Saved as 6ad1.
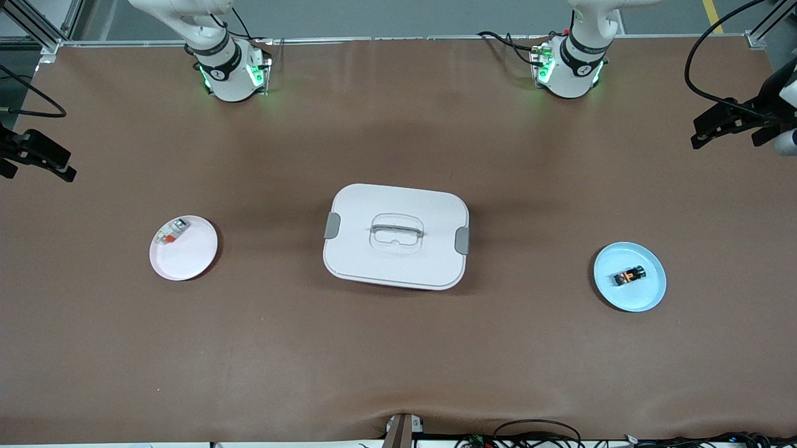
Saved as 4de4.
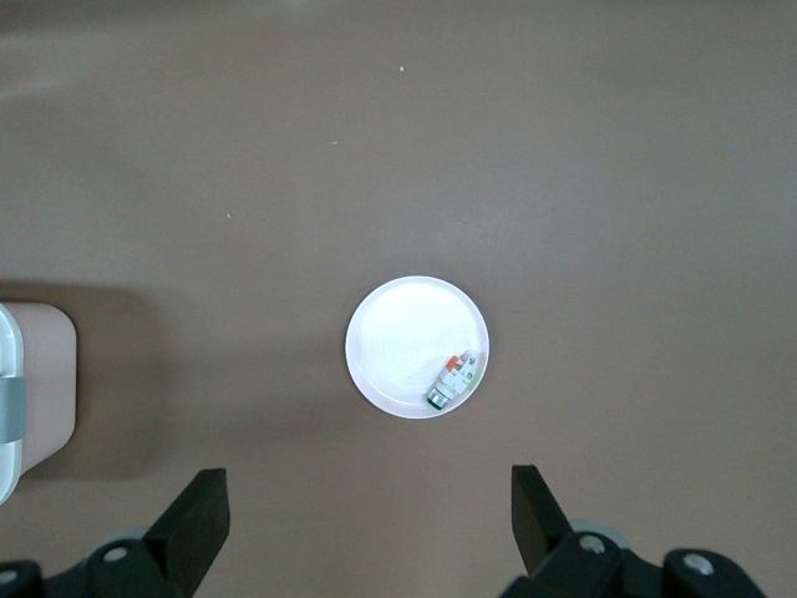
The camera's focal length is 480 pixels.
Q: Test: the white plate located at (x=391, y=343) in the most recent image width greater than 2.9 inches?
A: yes
